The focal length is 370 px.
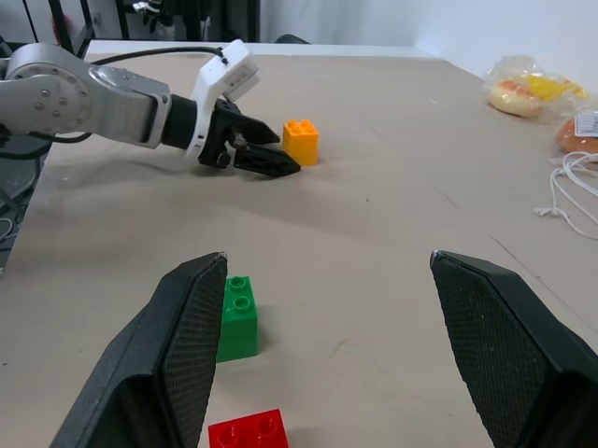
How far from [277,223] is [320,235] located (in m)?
0.04

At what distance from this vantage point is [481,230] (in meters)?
0.34

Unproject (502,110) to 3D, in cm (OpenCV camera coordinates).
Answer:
(37.6, -20.2, 66.3)

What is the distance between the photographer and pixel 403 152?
466mm

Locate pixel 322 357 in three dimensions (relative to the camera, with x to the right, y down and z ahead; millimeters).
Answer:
(17, 81, 221)

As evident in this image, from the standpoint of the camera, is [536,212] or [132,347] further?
[536,212]

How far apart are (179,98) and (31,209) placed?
0.16 m

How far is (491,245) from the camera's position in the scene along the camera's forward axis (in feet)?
1.07

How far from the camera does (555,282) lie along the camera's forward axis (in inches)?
11.67

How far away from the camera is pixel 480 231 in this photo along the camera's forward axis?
34.2 centimetres

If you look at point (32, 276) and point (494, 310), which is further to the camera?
point (32, 276)

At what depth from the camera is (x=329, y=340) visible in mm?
231

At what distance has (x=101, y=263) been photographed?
0.26 metres

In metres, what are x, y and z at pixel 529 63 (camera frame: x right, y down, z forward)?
(0.434, -0.294, 0.676)

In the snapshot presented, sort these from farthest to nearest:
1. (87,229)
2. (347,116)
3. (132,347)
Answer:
(347,116) → (87,229) → (132,347)

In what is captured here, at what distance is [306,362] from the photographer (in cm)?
21.7

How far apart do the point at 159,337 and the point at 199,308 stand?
0.01 m

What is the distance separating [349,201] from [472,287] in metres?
0.29

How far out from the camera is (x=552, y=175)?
454mm

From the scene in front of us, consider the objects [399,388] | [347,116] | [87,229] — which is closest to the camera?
[399,388]

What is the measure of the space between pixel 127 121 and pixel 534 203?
1.365ft

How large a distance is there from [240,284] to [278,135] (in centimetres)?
28.9

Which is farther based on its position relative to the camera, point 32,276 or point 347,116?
point 347,116
